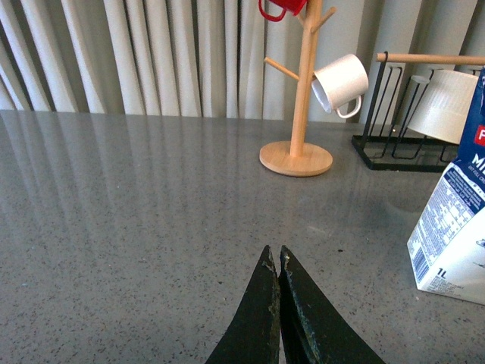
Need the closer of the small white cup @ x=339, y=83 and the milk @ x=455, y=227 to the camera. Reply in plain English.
Going with the milk.

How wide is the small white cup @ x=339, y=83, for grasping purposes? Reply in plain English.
About 88 mm.

